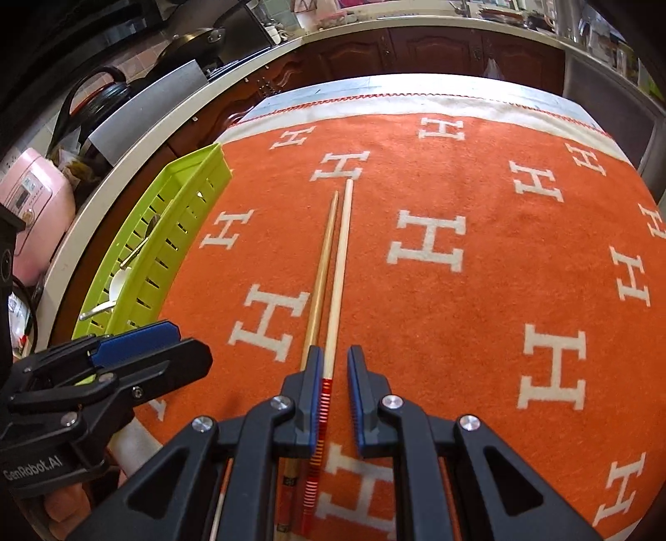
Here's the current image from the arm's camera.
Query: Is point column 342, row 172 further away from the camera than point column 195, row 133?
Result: No
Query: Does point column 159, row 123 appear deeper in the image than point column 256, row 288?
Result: Yes
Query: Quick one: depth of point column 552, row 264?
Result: ~0.116 metres
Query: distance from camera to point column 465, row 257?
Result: ~0.138 metres
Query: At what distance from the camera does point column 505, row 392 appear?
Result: ~0.097 metres
